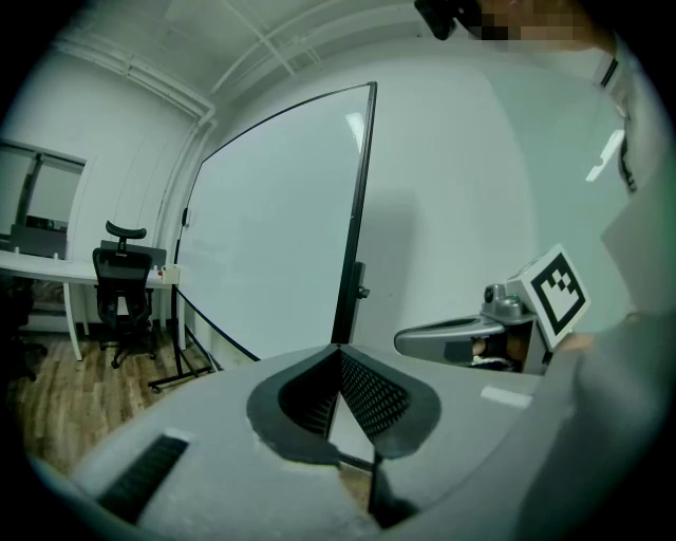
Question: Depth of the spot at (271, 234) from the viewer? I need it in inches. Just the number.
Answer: 17.7

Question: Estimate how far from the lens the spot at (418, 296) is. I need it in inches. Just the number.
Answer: 22.8

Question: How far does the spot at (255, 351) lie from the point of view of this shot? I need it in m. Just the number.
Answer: 0.450

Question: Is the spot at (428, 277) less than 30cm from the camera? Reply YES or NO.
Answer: NO

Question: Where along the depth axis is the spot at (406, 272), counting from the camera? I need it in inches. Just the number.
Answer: 23.9

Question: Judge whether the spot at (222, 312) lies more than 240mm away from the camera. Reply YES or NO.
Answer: YES

